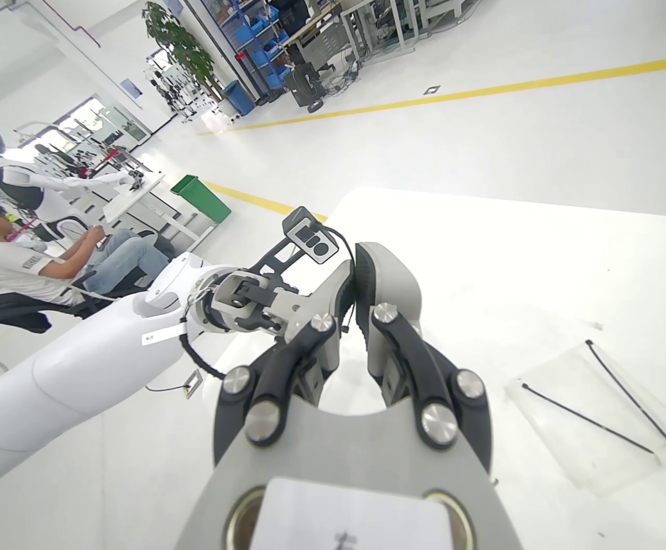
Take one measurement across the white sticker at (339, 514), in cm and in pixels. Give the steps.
Actual size ≈ 3.5 cm
Opposite edges: (259, 514), (447, 514)
Size in pixels = 447 − 259 = 188 px
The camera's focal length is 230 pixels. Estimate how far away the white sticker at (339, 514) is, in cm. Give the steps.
Depth = focal length × actual size / size in pixels = 230 × 3.5 / 188 = 4.3 cm
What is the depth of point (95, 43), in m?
4.13
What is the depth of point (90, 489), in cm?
137.4
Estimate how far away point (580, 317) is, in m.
0.28
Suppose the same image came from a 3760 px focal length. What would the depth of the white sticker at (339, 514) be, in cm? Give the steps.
Depth = focal length × actual size / size in pixels = 3760 × 3.5 / 188 = 70.0 cm
